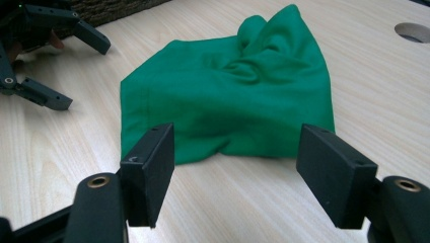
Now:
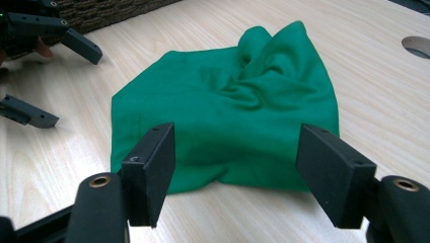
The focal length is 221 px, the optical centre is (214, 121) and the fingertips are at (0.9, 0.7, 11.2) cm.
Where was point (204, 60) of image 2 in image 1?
[206, 48]
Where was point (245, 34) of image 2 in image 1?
[244, 23]
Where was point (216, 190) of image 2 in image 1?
[219, 161]
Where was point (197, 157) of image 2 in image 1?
[201, 128]
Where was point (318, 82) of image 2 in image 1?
[312, 57]
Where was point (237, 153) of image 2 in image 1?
[238, 123]
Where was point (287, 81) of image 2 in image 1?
[283, 57]
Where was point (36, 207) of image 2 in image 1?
[54, 177]
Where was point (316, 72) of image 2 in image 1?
[310, 48]
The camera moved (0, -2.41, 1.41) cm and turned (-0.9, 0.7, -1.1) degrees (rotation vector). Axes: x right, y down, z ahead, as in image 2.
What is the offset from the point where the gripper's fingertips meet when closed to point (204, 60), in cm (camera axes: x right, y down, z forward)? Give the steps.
Same point in image 1: (206, 48)
Lens distortion: small
Corrected for the turn = (206, 48) rotated by (0.9, -0.7, 1.1) degrees = (205, 44)
Shift in y = 44 - 60 = -16 px
Pixels from centre = 44 - 121 = -77 px
Depth = (focal length × move down - pixels from centre × move ahead) / shift = (221 × (-2.41) - (-77) × 1.41) / (-16) = (-532.61 - (-108.57)) / (-16) = -424.04 / (-16) = 26.5 cm
Right of the camera = (x - centre x) × depth / focal length = (204 - 214) × 26.5 / 221 = -1.2 cm
Down from the camera = (y - centre y) × depth / focal length = (60 - 121) × 26.5 / 221 = -7.3 cm
Offset = (right, down, depth) - fingertips = (-1.2, -7.3, 26.5) - (0.9, 0.7, 11.2) = (-2.1, -8.0, 15.3) cm
Would the fingertips close on that exact spot? no
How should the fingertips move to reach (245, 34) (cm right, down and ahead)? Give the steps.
Same point in image 1: (244, 23)
Lens distortion: small, but the point shifts too little to triangulate reliably
Depth ≈ 25.6 cm
Right of the camera = (x - centre x) × depth / focal length = (245 - 214) × 25.6 / 221 = 3.6 cm
Down from the camera = (y - centre y) × depth / focal length = (34 - 121) × 25.6 / 221 = -10.1 cm
Offset = (right, down, depth) - fingertips = (3.6, -10.1, 25.6) - (0.9, 0.7, 11.2) = (2.7, -10.8, 14.4) cm
Would the fingertips close on that exact spot? no
